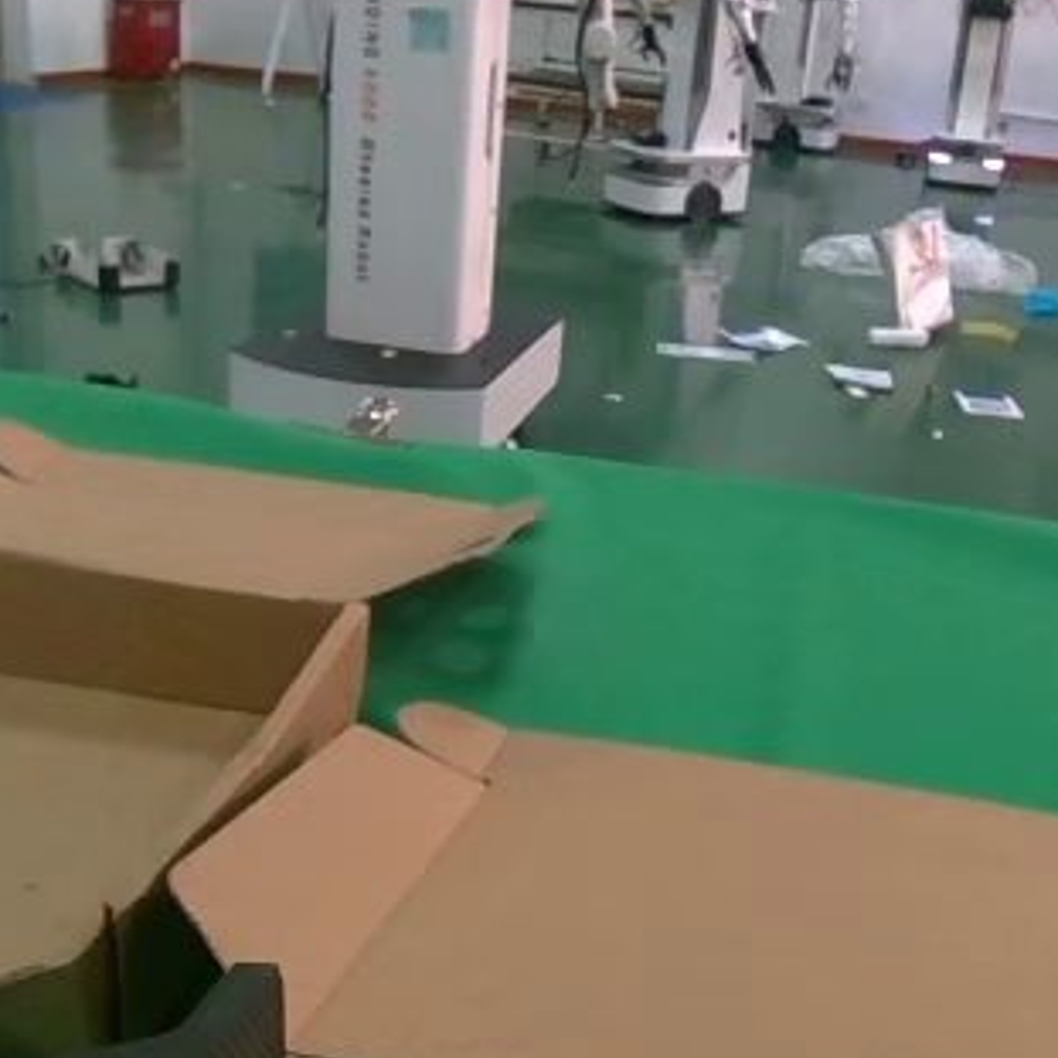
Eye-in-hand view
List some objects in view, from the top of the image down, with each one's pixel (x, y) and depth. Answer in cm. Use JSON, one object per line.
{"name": "clear plastic bag", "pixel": [978, 267], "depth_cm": 498.4}
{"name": "white mobile robot", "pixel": [110, 267], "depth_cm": 403.0}

